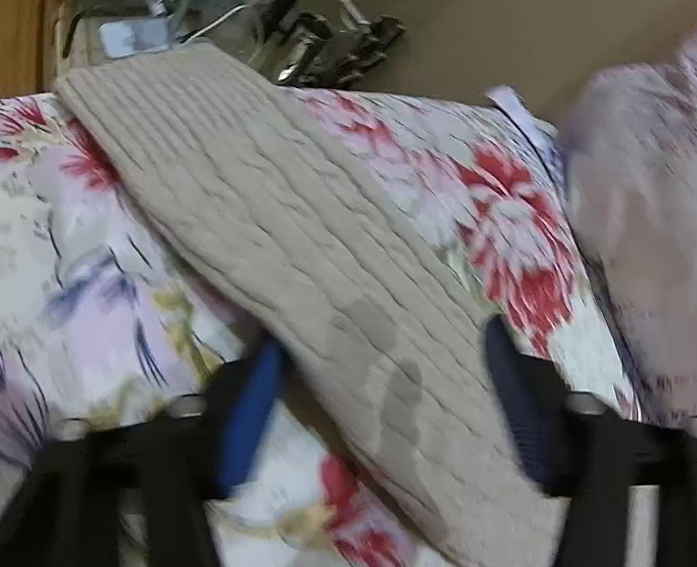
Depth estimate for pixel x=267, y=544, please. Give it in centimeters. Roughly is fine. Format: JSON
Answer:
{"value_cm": 10}
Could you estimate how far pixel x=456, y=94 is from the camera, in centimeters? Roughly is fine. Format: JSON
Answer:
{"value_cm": 46}
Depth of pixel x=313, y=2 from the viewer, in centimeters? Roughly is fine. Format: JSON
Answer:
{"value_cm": 53}
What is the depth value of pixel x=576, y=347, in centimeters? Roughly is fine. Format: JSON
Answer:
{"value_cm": 22}
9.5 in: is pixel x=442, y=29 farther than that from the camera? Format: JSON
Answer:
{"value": true}
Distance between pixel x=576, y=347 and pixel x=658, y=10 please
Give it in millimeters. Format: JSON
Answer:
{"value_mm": 366}
